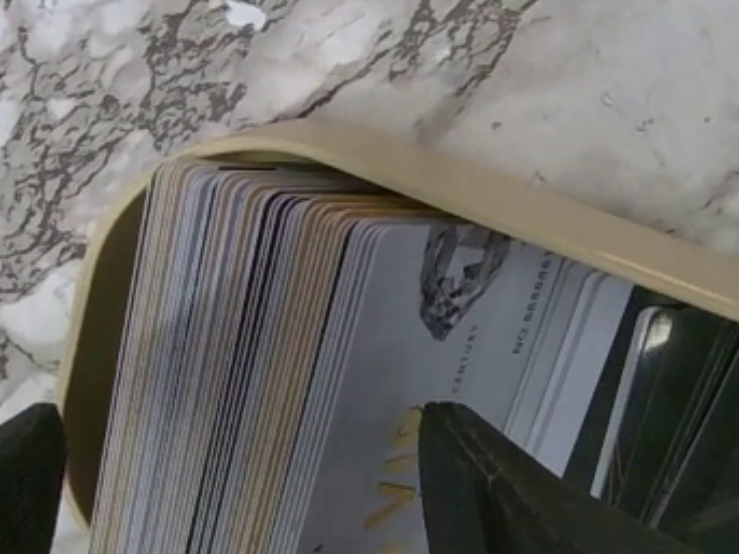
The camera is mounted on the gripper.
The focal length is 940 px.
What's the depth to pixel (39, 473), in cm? 12.7
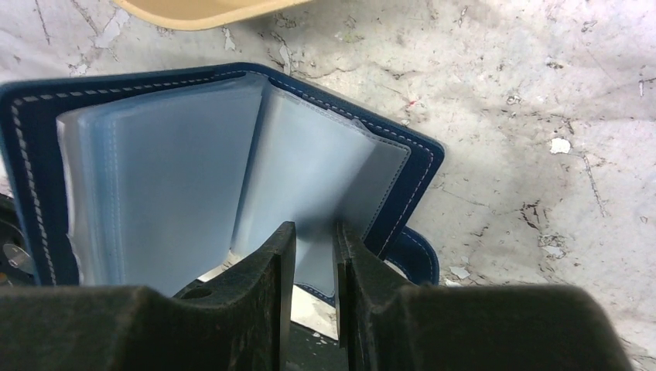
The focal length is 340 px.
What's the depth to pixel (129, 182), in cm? 9.6
